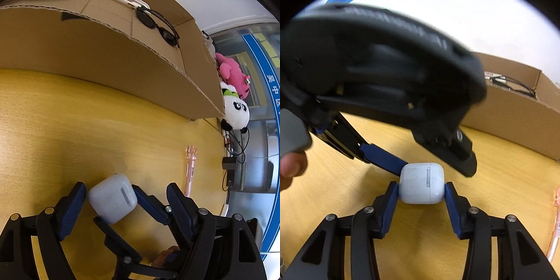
I want to know how far the spot at 133,132 is from the camera.
=> 16 cm
Distance from camera to the case at 112,197: does it exceed 20 cm? Answer yes or no.
=> no
Of the two, the spot at 94,199 and the black adapter at 229,163, which one is farther back?
=> the black adapter at 229,163
For this photo, is the panda plush at 234,110 or the spot at 39,83 closer to the camera?
=> the spot at 39,83
ok so the spot at 163,110 and the spot at 176,55, which one is further away from the camera in this shot
=> the spot at 176,55
Estimate the camera's range to the spot at 137,141.
=> 17 cm
Length of the straight line joining the black adapter at 229,163 and the panda plush at 234,110?
=> 22 cm
If I'm looking through this camera, how far away is the spot at 162,148?
=> 20 cm
